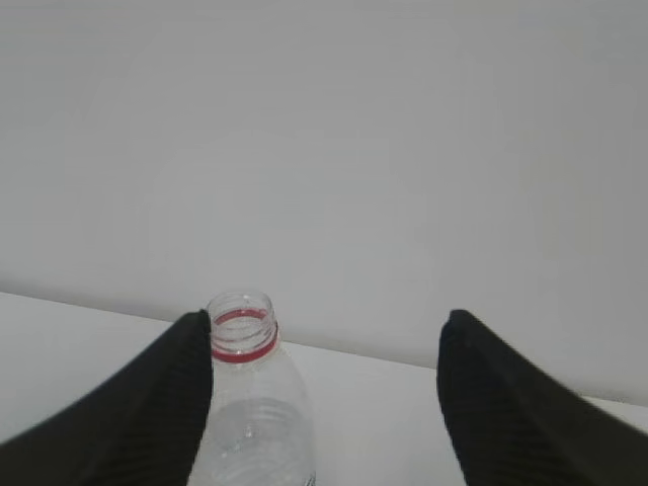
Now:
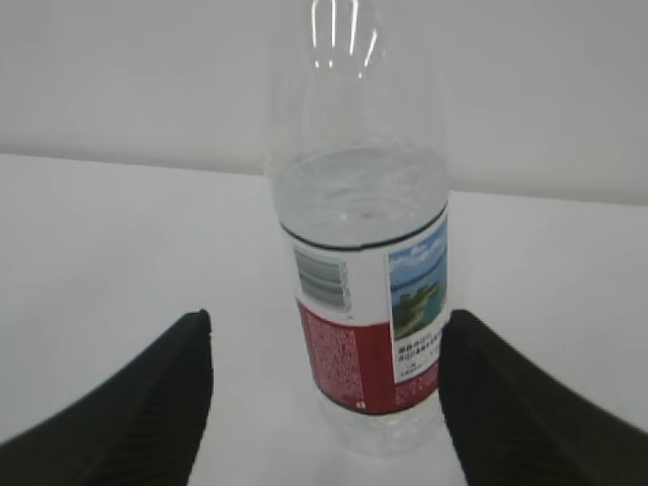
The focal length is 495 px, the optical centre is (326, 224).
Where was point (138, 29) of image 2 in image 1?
[67, 196]
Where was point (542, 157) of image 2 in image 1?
[408, 333]
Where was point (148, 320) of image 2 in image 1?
out of view
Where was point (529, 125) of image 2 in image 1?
[397, 309]
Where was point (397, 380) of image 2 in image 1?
out of view
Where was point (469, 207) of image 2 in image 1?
[351, 373]
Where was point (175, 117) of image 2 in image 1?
[94, 267]
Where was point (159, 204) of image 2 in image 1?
[73, 356]
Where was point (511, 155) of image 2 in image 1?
[385, 328]
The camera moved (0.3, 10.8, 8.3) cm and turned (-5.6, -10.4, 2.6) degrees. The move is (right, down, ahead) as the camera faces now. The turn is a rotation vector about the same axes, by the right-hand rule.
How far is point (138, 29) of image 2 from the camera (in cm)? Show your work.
Same point in image 1: (67, 196)
Lens distortion: small
With the camera's turn undone = (67, 196) rotated by (5.6, 10.4, -2.6) degrees = (169, 160)
Disparity in y = 160 − 29 = 131 px
Pixels from centre = 160 − 224 = -64 px
Depth = (focal length × move down − pixels from centre × move ahead) ÷ disparity = (495 × 10.8 − (-64) × 8.3) ÷ 131 = (5346 − (-531.2)) ÷ 131 = 5877.2 ÷ 131 = 44.9 cm
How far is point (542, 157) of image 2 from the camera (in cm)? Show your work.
Same point in image 1: (408, 333)
Lens distortion: small
With the camera's turn undone = (408, 333) rotated by (5.6, 10.4, -2.6) degrees = (506, 281)
Disparity in y = 281 − 157 = 124 px
Pixels from centre = 281 − 224 = 57 px
Depth = (focal length × move down − pixels from centre × move ahead) ÷ disparity = (495 × 10.8 − 57 × 8.3) ÷ 124 = (5346 − 473.1) ÷ 124 = 4872.9 ÷ 124 = 39.3 cm
